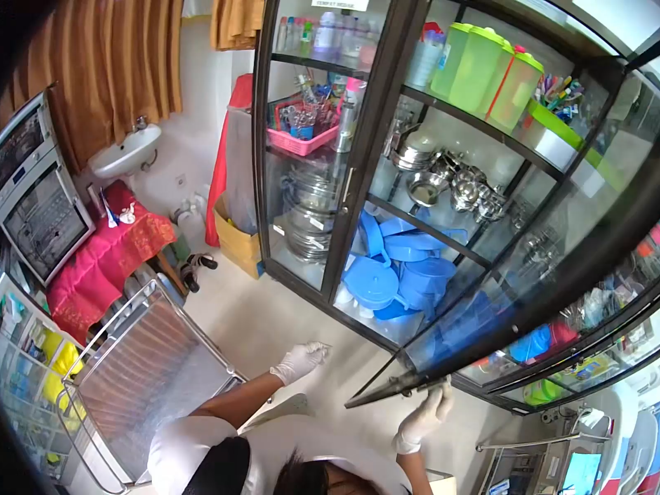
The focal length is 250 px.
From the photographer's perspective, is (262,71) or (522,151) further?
(262,71)

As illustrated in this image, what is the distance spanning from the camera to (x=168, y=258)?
146.4 cm

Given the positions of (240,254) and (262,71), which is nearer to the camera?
(262,71)

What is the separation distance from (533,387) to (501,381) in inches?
10.35

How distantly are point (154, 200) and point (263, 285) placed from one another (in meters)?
0.968

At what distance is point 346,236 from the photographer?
0.951 m

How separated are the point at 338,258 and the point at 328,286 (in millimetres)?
288

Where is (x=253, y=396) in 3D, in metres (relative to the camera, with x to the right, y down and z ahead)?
(-0.159, 0.290, 0.422)

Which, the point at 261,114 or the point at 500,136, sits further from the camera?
the point at 261,114

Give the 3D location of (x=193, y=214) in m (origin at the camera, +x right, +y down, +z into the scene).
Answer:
(-0.996, -0.233, 1.640)

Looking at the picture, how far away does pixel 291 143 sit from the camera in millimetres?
859

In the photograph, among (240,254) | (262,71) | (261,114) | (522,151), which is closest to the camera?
(522,151)

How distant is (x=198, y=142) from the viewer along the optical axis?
4.832 feet

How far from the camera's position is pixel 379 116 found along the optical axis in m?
0.578

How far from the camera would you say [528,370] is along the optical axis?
856 mm

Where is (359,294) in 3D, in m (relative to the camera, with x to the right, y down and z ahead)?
(0.148, 0.240, 1.283)

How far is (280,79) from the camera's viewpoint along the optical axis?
127.0 centimetres

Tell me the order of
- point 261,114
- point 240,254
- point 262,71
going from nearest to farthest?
point 262,71 < point 261,114 < point 240,254

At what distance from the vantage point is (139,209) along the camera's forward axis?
0.942 metres

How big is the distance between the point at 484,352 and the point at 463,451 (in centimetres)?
150.2

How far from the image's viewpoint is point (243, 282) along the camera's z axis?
66.12 inches

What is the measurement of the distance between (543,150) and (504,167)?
59.2 cm

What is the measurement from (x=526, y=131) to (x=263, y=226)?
3.995 ft
